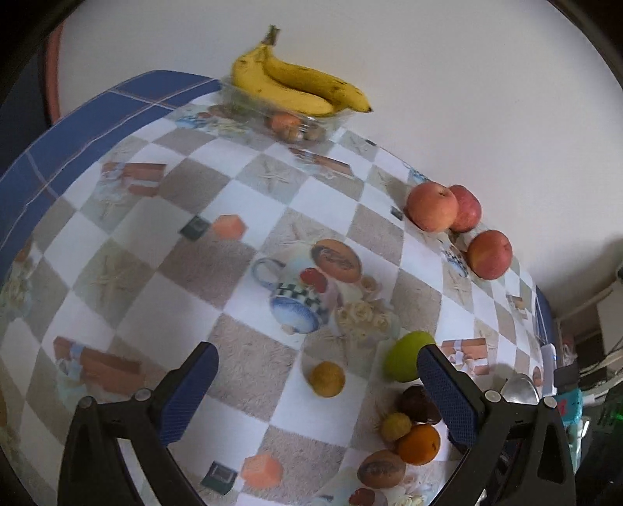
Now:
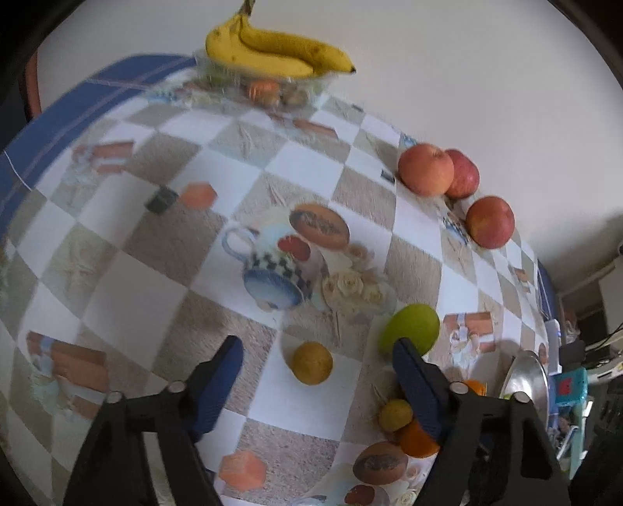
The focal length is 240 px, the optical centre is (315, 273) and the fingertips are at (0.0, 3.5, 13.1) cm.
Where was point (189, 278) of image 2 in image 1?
[221, 302]
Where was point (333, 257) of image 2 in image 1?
[347, 289]
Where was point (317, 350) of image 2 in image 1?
[332, 369]
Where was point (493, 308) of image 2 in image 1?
[489, 335]
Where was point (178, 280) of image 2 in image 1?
[211, 303]
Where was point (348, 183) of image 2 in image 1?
[362, 221]
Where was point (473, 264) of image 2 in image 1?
[471, 294]
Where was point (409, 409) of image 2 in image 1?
[407, 421]
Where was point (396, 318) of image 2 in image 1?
[399, 343]
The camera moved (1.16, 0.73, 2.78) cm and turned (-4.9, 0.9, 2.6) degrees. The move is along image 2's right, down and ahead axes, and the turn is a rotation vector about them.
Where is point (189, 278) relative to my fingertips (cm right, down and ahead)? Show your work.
Match in image 1: (221, 302)
Lens distortion: too large to triangulate
Estimated depth ≈ 14.5 cm
Right of the camera ≈ -8.5 cm
Down from the camera ≈ 0.3 cm
From the fingertips = (right, down, depth) - fingertips = (-8.5, 0.3, 14.5) - (0.0, 3.5, 13.1) = (-8.5, -3.2, 1.4) cm
Between the fingers? no
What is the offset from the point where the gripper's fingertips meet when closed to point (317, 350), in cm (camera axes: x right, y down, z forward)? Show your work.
Match in image 1: (332, 369)
Lens distortion: too large to triangulate
Estimated depth ≈ 13.7 cm
Right of the camera ≈ 0.1 cm
Down from the camera ≈ 4.6 cm
From the fingertips = (right, down, depth) - fingertips = (0.1, 4.6, 13.7) - (0.0, 3.5, 13.1) = (0.1, 1.1, 0.6) cm
Between the fingers? maybe
